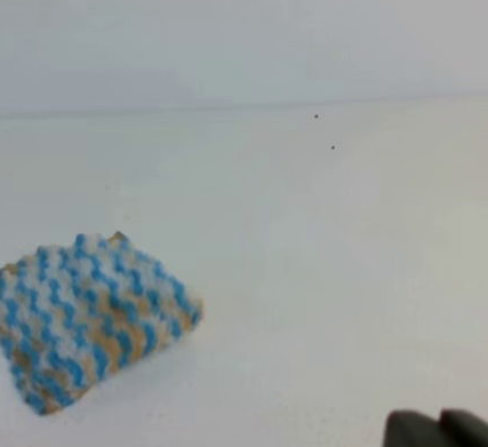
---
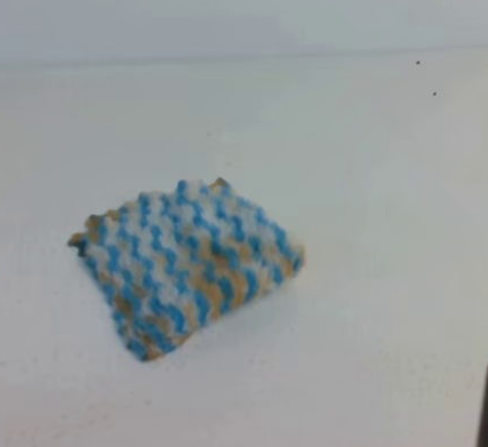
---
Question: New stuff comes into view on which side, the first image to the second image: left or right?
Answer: left

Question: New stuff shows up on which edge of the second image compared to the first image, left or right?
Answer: left

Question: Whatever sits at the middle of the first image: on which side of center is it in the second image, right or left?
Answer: right

